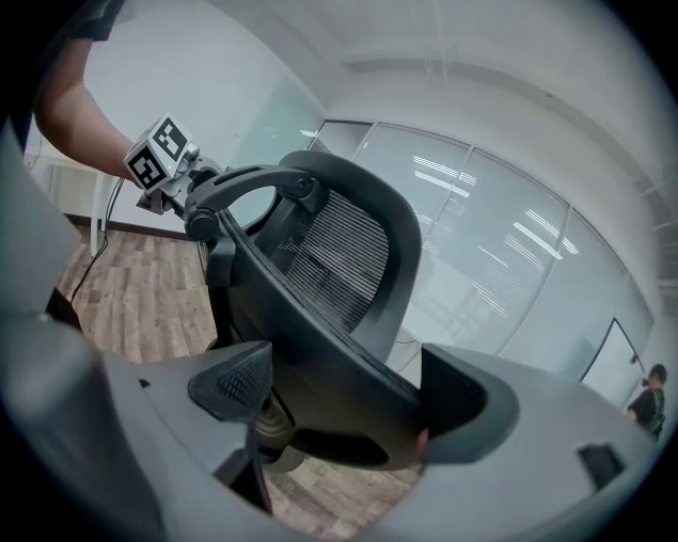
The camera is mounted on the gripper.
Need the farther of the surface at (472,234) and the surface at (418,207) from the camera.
surface at (418,207)
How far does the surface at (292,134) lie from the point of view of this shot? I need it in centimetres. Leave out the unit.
161.0
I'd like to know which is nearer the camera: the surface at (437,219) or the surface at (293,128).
surface at (437,219)
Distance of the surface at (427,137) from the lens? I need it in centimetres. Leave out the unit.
110.5
